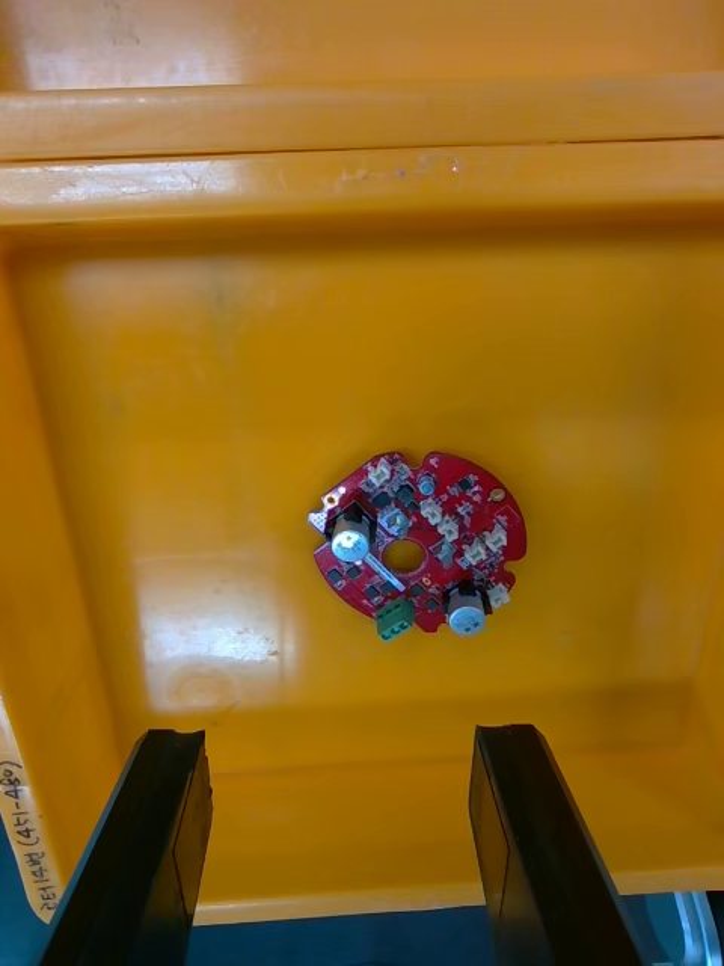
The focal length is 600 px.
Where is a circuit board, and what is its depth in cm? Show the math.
Position in the image: (460, 521)
Edge pixels: (319, 511), (507, 561)
Apparent size = √((507 - 319)² + (561 - 511)²) = 195 px
Actual size ≈ 8.5 cm
Distance from the camera = focal length · actual size / apparent size = 600 · 8.5 / 195 = 26.2 cm
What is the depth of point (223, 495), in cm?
25.5
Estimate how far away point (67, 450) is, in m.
0.245
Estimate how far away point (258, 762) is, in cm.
31.3
